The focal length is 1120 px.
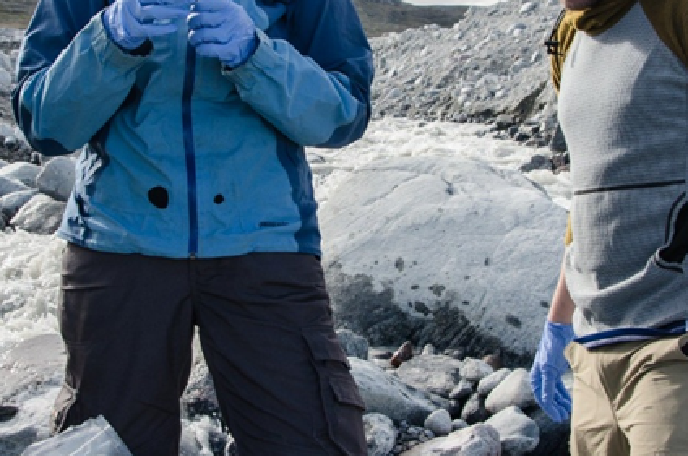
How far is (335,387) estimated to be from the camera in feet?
8.61

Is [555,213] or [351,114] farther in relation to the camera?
[555,213]

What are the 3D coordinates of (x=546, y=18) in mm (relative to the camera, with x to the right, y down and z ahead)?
(4666, -4846, 25853)

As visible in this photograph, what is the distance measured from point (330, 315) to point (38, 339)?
4222 millimetres

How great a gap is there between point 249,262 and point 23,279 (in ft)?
21.9

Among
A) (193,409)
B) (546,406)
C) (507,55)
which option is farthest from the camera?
(507,55)

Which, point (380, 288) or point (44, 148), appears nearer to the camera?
point (44, 148)

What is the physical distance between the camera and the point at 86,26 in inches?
100

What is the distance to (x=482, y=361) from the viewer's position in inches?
245

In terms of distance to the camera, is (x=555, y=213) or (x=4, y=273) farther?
(x=4, y=273)

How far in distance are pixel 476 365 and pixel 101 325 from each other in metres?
3.71

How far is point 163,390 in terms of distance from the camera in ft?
8.63

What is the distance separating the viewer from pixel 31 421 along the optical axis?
16.6ft

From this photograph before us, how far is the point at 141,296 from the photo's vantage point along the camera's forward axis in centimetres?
258

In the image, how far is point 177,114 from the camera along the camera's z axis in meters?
2.62

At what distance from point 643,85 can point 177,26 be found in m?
1.05

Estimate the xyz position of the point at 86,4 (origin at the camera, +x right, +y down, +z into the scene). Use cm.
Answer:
(-66, -57, 280)

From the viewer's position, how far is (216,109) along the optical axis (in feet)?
8.67

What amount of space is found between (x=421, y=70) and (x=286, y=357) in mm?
23241

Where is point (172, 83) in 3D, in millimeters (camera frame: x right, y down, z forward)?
(-406, -342, 2625)

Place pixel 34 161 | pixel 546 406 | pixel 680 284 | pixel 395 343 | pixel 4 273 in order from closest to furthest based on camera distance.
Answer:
pixel 680 284 → pixel 546 406 → pixel 395 343 → pixel 4 273 → pixel 34 161

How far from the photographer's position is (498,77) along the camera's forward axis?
22310mm

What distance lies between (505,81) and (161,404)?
19.7 meters
